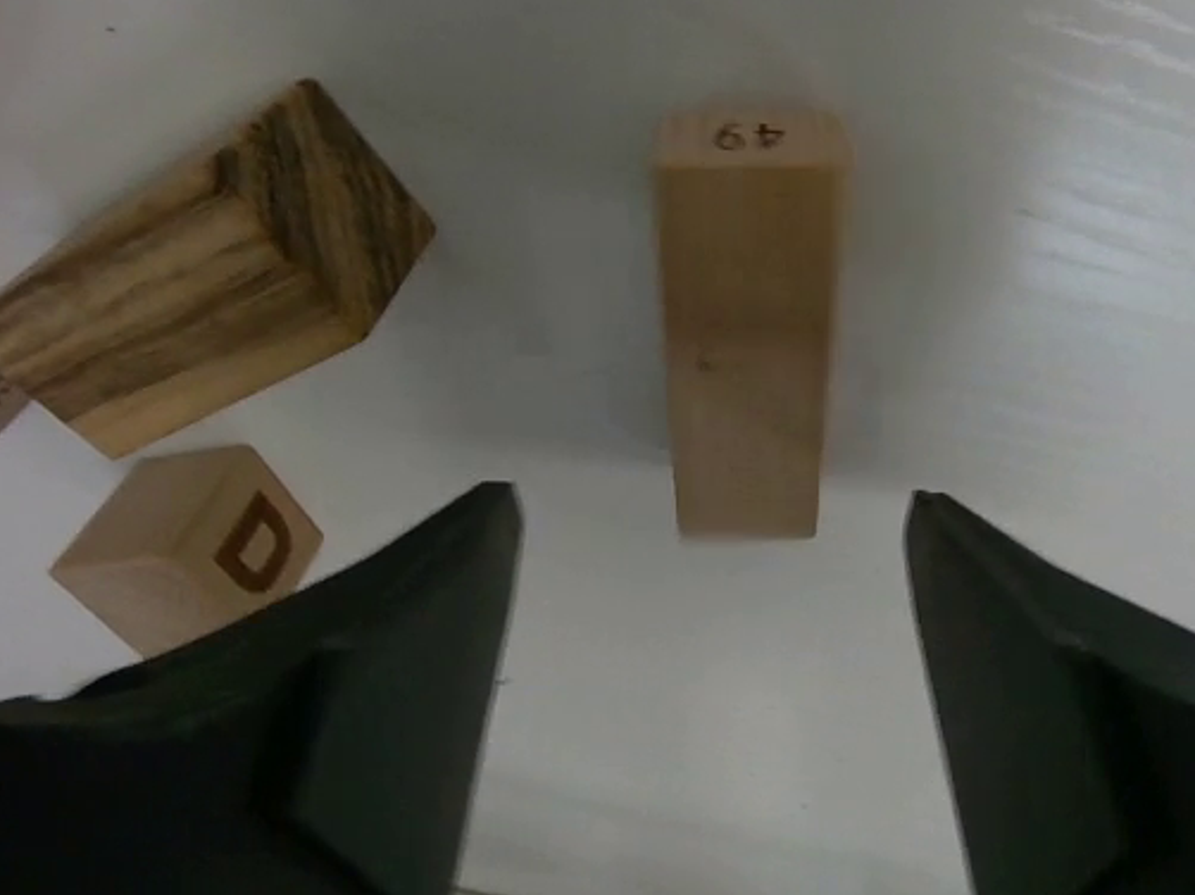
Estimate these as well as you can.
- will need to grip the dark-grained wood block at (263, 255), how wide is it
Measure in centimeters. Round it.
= 3
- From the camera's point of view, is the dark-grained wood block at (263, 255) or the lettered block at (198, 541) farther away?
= lettered block
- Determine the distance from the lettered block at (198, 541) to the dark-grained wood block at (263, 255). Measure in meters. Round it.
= 0.08
